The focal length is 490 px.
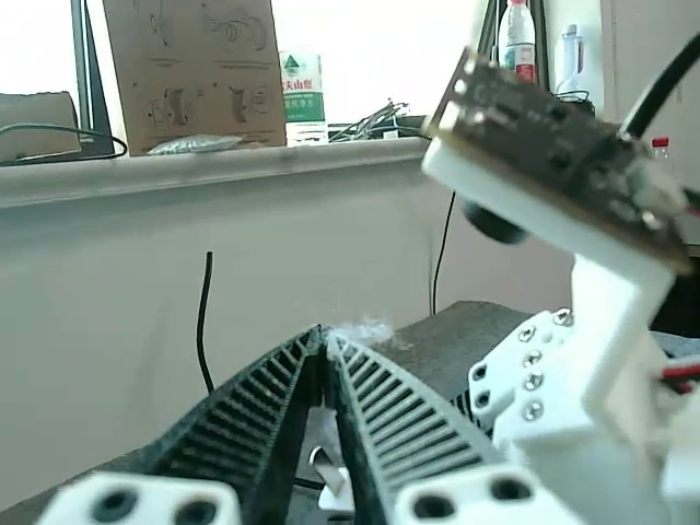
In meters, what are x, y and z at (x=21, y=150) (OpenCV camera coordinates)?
(-0.270, -0.093, 0.407)

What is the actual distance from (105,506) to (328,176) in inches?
22.49

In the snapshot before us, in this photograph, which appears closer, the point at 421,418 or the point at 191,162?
the point at 421,418

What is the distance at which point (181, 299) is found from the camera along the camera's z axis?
50.9 centimetres

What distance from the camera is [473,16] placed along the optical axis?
3.552 ft

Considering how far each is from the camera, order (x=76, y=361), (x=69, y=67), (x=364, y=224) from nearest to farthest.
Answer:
1. (x=76, y=361)
2. (x=69, y=67)
3. (x=364, y=224)

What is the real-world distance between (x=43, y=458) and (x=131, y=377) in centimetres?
9.7

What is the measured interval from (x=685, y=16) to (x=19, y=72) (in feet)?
5.788

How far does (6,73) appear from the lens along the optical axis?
0.519m

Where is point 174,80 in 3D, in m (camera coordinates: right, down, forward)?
(-0.180, -0.188, 0.510)

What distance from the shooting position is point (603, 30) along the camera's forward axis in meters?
1.322

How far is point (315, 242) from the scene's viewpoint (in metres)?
0.623

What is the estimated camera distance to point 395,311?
29.09 inches

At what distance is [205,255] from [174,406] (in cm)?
16.0

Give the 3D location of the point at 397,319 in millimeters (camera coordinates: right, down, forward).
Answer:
(72, 85, 744)

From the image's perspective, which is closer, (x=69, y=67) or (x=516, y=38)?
(x=69, y=67)

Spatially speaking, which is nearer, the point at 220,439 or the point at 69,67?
the point at 220,439

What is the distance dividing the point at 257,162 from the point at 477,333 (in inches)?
15.07

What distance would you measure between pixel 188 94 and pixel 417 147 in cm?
32.7

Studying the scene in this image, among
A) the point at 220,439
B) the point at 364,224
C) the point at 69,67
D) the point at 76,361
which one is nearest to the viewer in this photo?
the point at 220,439

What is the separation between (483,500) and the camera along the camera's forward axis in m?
0.073

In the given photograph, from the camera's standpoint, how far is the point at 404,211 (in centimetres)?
73.1

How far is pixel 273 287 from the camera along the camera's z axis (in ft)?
1.926
